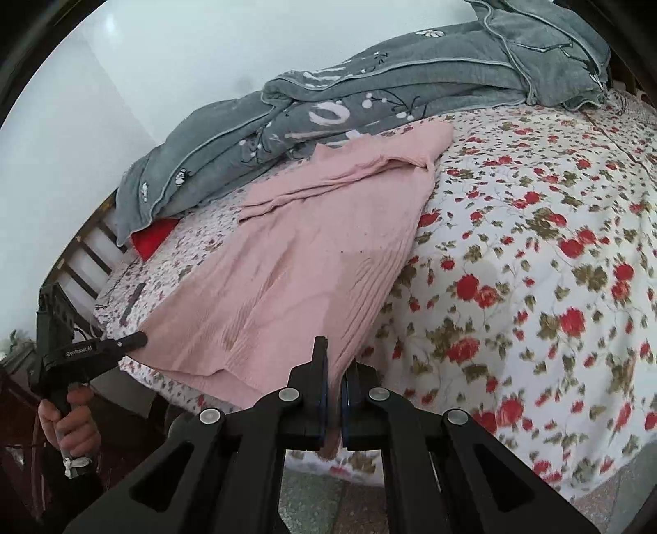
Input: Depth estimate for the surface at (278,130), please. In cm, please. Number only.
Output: 54.5
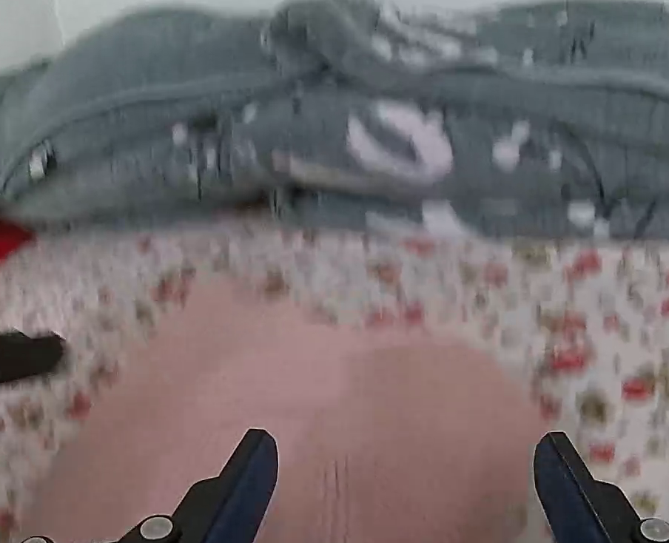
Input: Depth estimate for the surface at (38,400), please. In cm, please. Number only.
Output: 31.1
